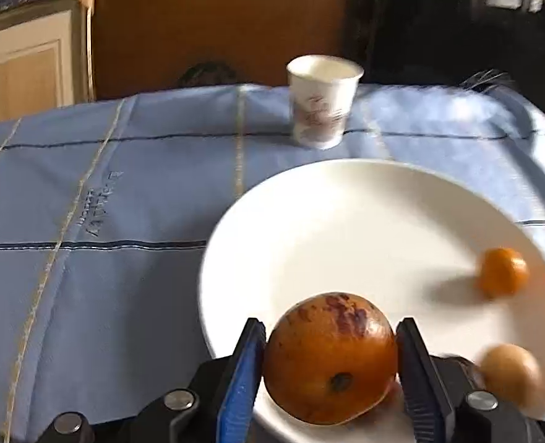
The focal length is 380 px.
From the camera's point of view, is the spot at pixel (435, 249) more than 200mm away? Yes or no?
yes
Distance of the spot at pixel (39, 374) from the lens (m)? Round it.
around 0.20m
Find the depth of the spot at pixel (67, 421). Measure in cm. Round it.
around 7cm
